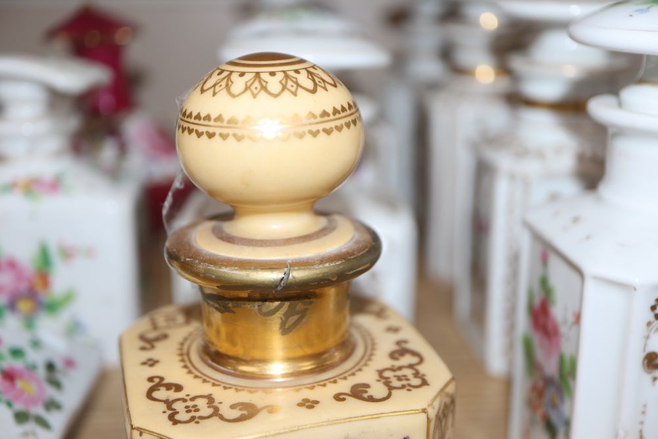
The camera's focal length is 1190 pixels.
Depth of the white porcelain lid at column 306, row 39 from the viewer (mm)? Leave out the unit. 290
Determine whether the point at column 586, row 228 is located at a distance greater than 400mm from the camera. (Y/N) N.
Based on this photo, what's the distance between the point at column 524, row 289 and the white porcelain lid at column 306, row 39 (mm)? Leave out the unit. 83
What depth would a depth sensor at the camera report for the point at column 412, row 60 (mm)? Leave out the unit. 408
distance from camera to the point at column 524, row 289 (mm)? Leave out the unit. 257
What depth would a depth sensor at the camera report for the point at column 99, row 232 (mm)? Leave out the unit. 292
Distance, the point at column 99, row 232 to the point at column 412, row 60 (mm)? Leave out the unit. 155
